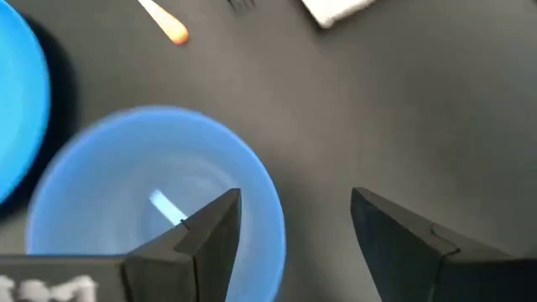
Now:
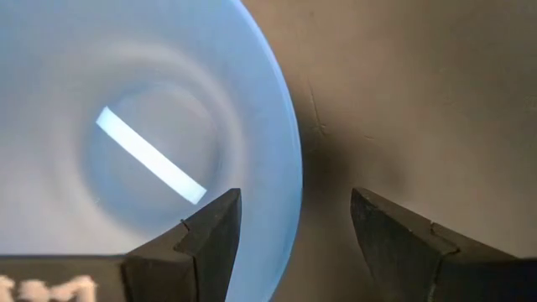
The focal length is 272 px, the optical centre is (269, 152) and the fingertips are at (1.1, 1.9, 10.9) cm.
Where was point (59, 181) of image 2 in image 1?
[112, 235]
